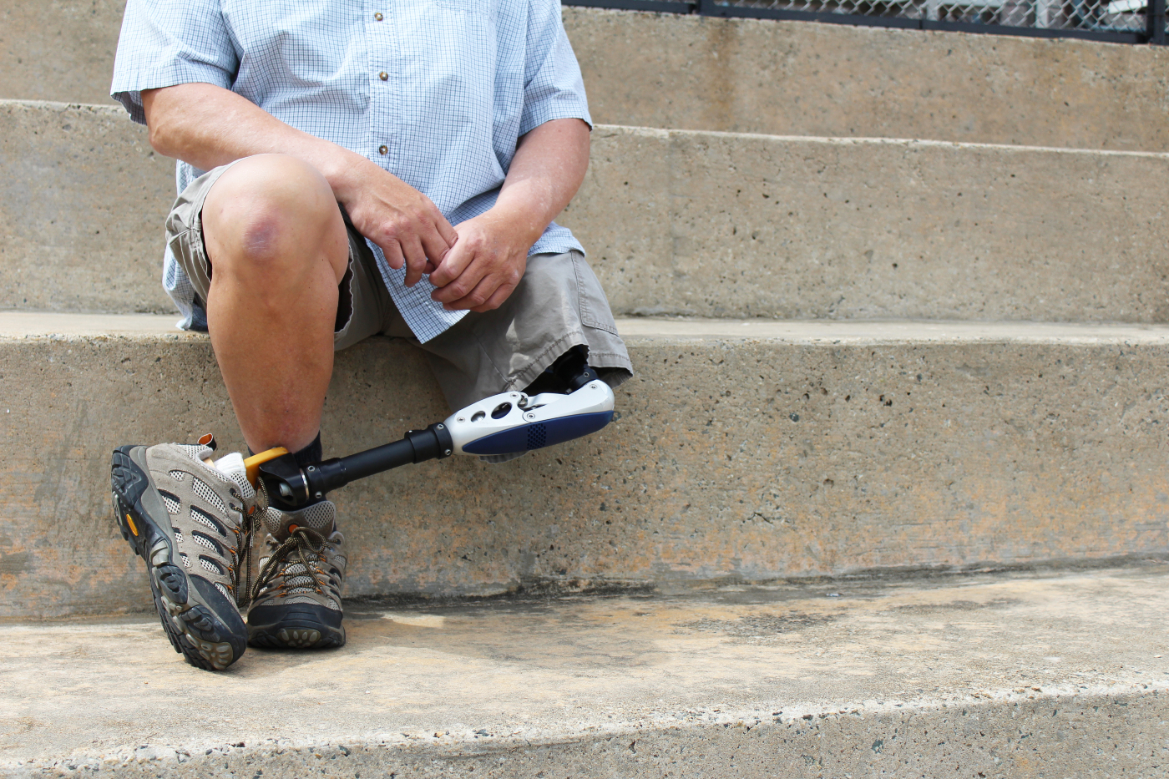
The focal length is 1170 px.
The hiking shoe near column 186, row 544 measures 0.12m across.
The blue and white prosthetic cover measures 0.07m across.
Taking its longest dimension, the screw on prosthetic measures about 0.44m.
